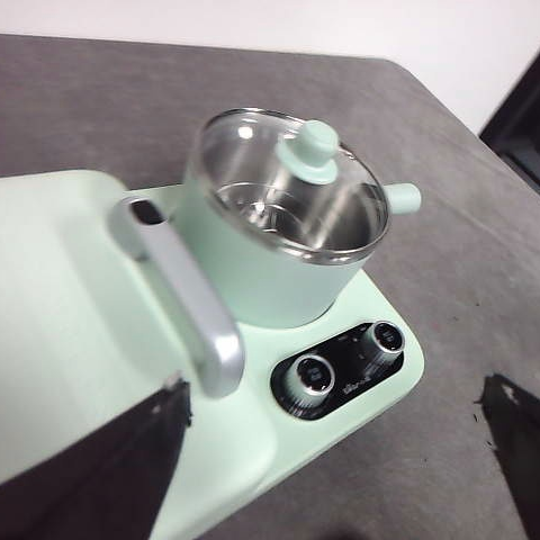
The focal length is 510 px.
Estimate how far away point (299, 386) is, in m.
0.352
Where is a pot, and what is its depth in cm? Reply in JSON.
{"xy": [288, 177], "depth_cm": 39.0}
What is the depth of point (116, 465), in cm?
8.9
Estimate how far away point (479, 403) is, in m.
0.523
